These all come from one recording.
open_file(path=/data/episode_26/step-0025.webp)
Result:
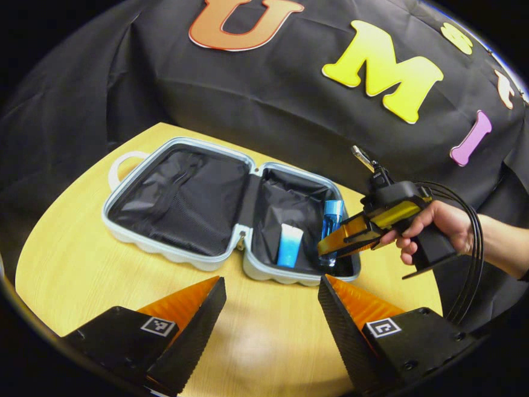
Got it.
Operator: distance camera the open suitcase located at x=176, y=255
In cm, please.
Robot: I'd say 24.8 centimeters.
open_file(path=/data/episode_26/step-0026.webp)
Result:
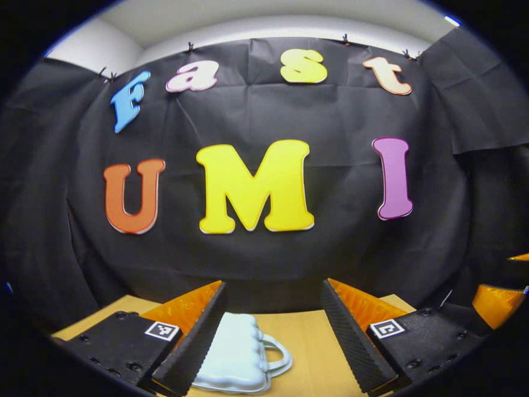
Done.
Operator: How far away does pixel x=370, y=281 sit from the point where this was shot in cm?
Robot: Looks like 53.8 centimeters.
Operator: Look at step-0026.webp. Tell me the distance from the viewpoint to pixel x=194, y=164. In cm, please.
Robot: Estimated at 58.9 centimeters.
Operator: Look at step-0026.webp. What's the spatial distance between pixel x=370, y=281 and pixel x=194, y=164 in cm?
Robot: Just about 74.4 centimeters.
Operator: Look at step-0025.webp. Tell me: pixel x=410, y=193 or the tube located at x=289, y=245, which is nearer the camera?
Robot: Pixel x=410, y=193.
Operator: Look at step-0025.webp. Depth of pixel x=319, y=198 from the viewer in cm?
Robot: About 52.8 centimeters.
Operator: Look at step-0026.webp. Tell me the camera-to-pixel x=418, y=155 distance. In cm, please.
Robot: 55.1 centimeters, roughly.
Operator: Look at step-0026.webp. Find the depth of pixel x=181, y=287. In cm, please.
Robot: Around 56.0 centimeters.
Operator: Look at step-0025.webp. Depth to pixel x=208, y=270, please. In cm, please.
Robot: About 27.4 centimeters.
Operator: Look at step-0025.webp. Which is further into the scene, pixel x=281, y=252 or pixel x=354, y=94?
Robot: Pixel x=354, y=94 is the more distant one.
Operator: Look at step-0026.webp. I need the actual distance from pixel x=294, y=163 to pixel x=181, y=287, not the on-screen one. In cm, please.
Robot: It comes to 60.2 centimeters.
